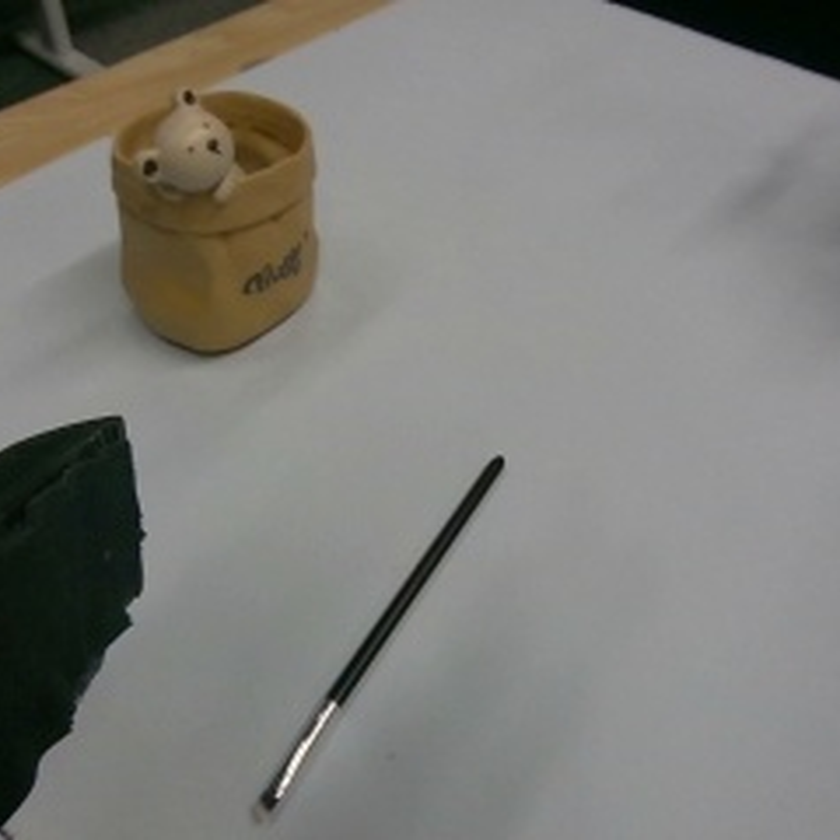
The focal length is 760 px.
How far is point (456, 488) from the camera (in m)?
0.288
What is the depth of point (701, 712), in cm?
24.0
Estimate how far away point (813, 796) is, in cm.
22.7
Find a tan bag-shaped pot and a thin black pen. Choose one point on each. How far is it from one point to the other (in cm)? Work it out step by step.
Tan bag-shaped pot: at (218, 222), depth ≈ 27.5 cm
Thin black pen: at (390, 628), depth ≈ 24.6 cm
Difference in the image plane ≈ 15.4 cm
Depth difference = 27.5 - 24.6 = 2.9 cm
Straight-line distance = √(difference in the image plane² + depth difference²) = √(15.4² + 2.9²) = 15.7 cm
